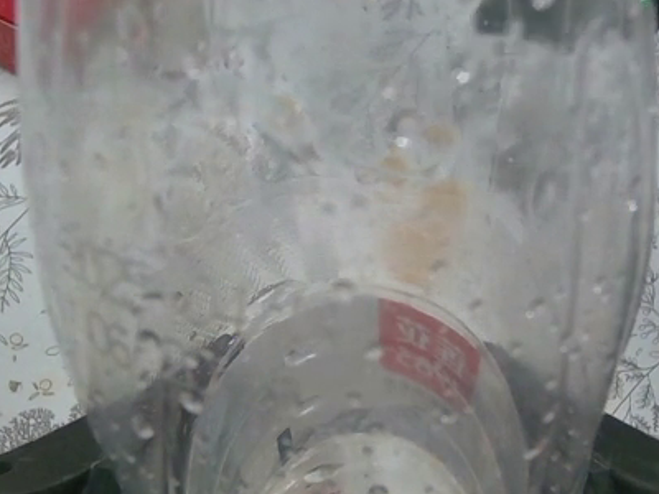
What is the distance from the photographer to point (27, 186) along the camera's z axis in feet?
1.166

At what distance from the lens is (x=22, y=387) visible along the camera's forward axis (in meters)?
0.326

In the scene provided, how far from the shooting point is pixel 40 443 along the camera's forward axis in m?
0.089

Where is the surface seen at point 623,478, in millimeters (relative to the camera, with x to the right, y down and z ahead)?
(33, 26, 69)

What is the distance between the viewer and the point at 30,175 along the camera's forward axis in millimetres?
351

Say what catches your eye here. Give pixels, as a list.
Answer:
- red label [429,349]

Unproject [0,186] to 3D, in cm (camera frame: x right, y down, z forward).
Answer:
(-17.9, -3.3, 36.3)

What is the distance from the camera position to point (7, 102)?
38.3cm

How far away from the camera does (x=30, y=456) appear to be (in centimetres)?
8.3

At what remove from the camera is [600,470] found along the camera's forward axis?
0.241 feet

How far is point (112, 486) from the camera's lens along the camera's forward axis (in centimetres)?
7.7
